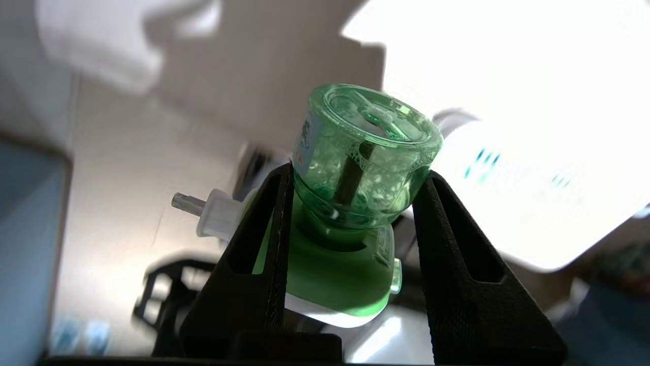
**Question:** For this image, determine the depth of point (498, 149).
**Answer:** About 214 mm.

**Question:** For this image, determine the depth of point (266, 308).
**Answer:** About 78 mm.

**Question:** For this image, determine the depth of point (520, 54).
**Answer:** About 208 mm.

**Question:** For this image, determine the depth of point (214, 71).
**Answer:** About 203 mm.

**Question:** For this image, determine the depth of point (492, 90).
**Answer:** About 219 mm.

